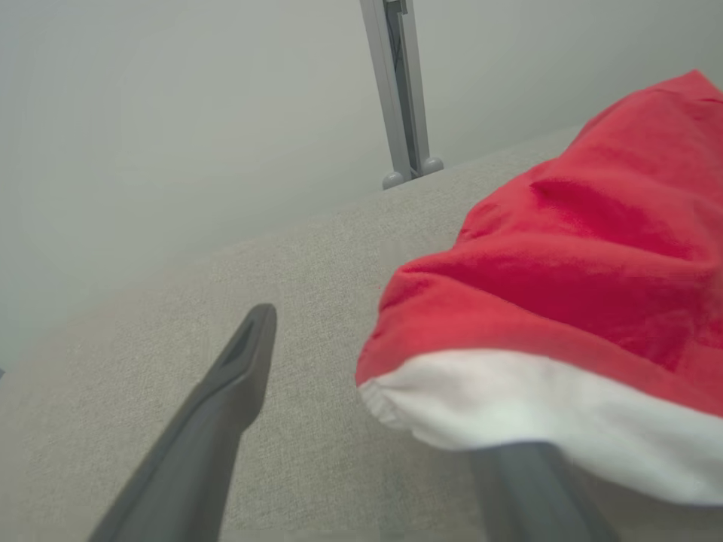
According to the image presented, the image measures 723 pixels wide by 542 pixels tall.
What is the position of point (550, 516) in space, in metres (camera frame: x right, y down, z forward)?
(0.028, 0.036, 0.055)

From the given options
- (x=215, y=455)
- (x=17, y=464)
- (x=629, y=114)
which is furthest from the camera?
(x=17, y=464)

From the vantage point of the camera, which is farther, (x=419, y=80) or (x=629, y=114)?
(x=419, y=80)

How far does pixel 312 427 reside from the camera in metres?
0.202

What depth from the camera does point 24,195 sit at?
557 mm

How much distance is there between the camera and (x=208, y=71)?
510mm

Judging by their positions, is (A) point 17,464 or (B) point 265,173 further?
(B) point 265,173

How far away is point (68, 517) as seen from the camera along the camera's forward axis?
20.3cm

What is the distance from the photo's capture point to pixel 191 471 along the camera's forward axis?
6.0 cm

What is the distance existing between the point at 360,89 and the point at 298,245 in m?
0.346

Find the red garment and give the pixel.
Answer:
(611, 249)

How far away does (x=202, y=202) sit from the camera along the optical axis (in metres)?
0.630

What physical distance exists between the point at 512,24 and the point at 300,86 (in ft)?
1.115

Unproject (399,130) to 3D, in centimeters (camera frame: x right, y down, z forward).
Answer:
(6.4, -23.8, 63.3)

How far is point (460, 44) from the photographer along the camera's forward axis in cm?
56.6

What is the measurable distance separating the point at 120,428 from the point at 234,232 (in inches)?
18.88

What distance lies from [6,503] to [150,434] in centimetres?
10.5

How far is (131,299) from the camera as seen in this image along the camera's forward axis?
36.6cm
